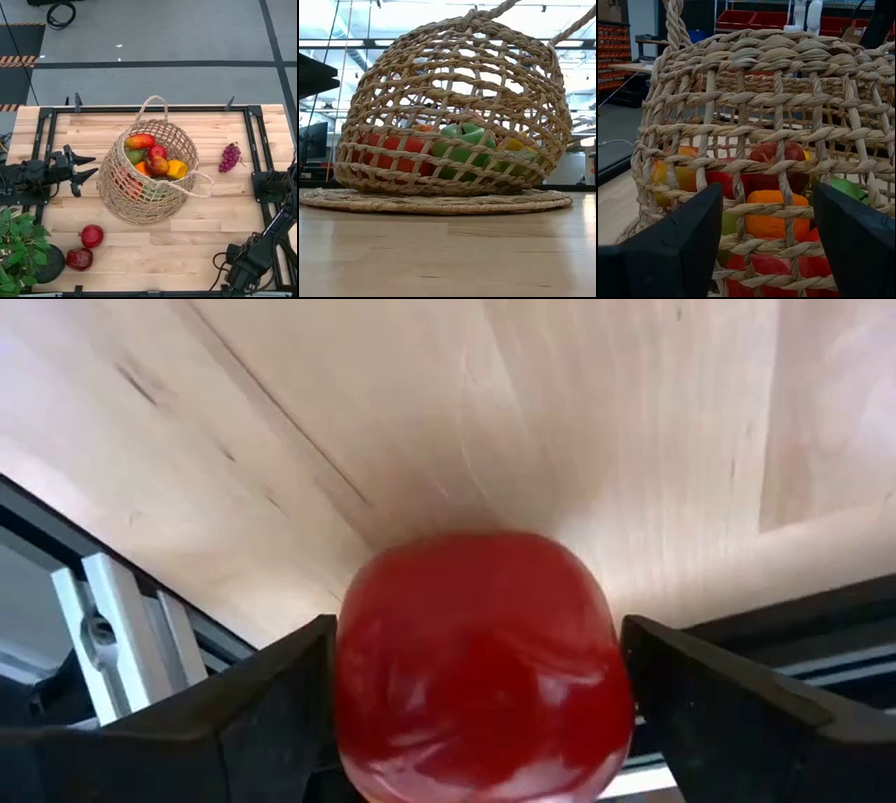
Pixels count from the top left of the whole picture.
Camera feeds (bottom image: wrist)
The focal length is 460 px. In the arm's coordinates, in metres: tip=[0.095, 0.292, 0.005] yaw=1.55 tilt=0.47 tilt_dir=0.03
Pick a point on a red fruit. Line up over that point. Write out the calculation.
Red fruit: at (476, 668)
Spot straight below the gripper: (488, 630)
Offset right in the image ≈ -0.005 m
Offset up in the image ≈ 0.018 m (measured in the arm's xy plane; from this camera angle, the point appears below the landing spot)
Image right, in the arm's axes = (cos(yaw), sin(yaw)) = (cos(1.55), sin(1.55)) = (0.021, 1.000)
Image up, in the arm's axes = (-sin(yaw), cos(yaw)) = (-1.000, 0.021)
Move = offset right × image right + offset up × image up = -0.005 × (0.021, 1.000) + 0.018 × (-1.000, 0.021) = (-0.018, -0.005) m
Target = tip + move = (0.095, 0.292) + (-0.018, -0.005) = (0.077, 0.287) m
Distance to move = √((-0.018)² + (-0.005)²) = 0.019 m
Lined up before the move (within 0.02 m)? 0.019 < 0.02, so yes
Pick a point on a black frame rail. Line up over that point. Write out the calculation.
Black frame rail: at (792, 623)
Spot straight below the gripper: (488, 630)
Offset right in the image ≈ 0.093 m
Offset up in the image ≈ -0.021 m
Image right, in the arm's axes = (cos(yaw), sin(yaw)) = (cos(1.55), sin(1.55)) = (0.021, 1.000)
Image up, in the arm's axes = (-sin(yaw), cos(yaw)) = (-1.000, 0.021)
Move = offset right × image right + offset up × image up = 0.093 × (0.021, 1.000) + (-0.021) × (-1.000, 0.021) = (0.023, 0.093) m
Target = tip + move = (0.095, 0.292) + (0.023, 0.093) = (0.118, 0.385) m
Distance to move = √(0.023² + 0.093²) = 0.096 m
Lined up before the move (within 0.02 m)? 0.096 ≥ 0.02, so no
